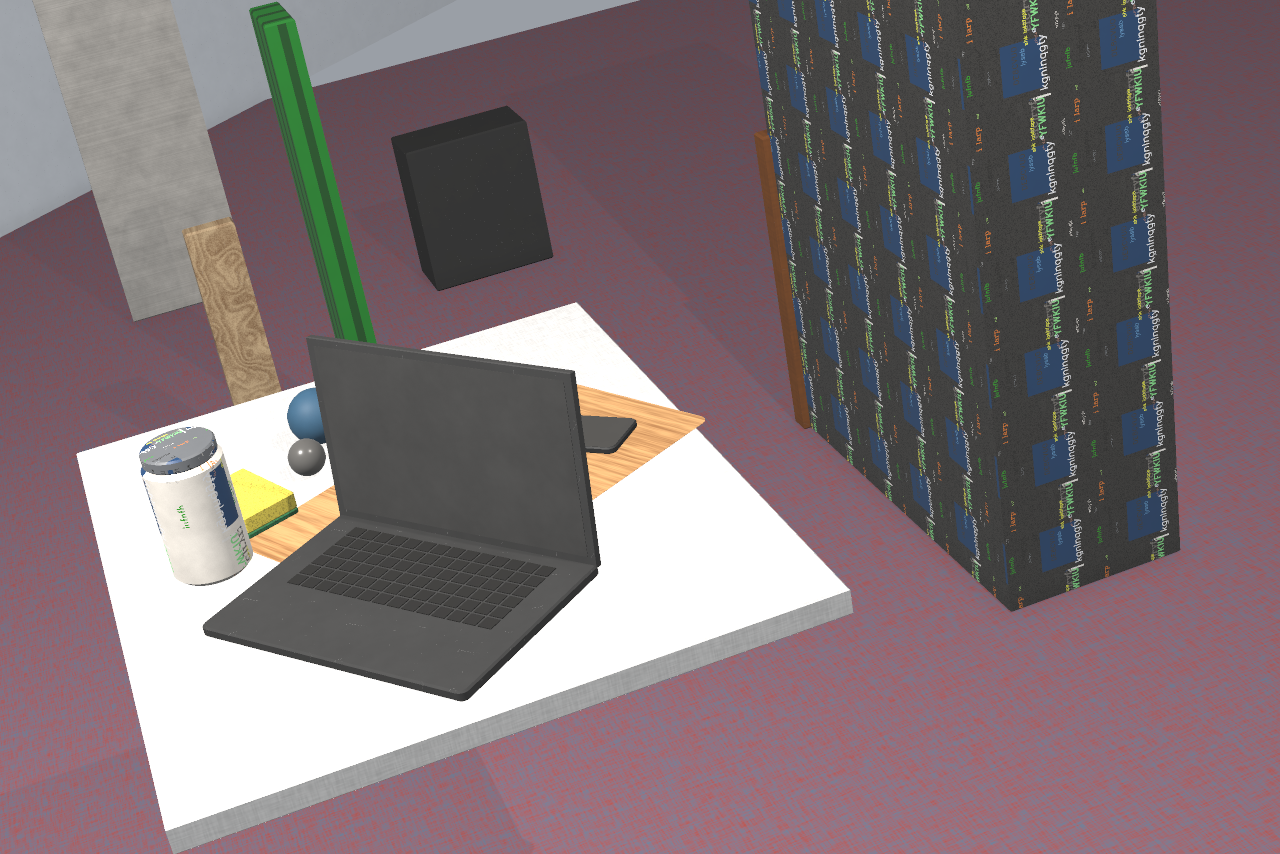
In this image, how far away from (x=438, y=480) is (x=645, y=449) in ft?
0.85

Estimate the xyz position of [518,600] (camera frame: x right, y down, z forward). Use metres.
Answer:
(-0.118, 0.168, 1.885)

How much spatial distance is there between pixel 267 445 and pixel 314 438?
81 millimetres

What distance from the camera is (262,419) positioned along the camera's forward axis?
2373 mm

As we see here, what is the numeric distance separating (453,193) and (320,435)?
97.04 inches

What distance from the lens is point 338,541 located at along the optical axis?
6.715 ft

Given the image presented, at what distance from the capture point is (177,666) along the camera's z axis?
190.7cm

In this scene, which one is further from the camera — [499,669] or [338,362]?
[338,362]

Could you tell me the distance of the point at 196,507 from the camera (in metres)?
1.99

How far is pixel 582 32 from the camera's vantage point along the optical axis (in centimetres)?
652.4

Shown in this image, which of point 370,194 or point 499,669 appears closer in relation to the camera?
point 499,669

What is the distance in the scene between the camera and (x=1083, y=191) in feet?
9.44

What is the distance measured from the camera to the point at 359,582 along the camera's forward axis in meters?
1.97

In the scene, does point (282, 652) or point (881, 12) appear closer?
point (282, 652)

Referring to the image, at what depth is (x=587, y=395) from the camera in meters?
2.28

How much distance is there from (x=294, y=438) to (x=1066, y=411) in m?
1.29

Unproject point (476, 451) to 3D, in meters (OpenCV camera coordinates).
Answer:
(-0.164, 0.025, 1.948)

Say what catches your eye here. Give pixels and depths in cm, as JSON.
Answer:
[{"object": "ball", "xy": [306, 457], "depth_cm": 219.3}]
